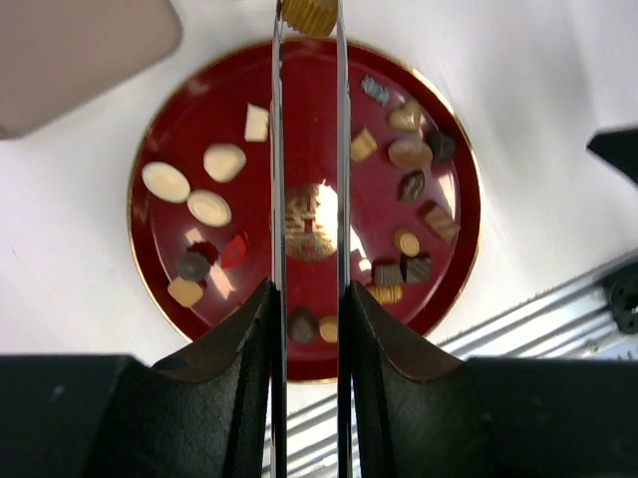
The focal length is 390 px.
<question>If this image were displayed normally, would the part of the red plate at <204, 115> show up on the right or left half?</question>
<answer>left</answer>
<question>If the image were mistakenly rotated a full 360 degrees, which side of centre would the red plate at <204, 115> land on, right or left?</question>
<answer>left</answer>
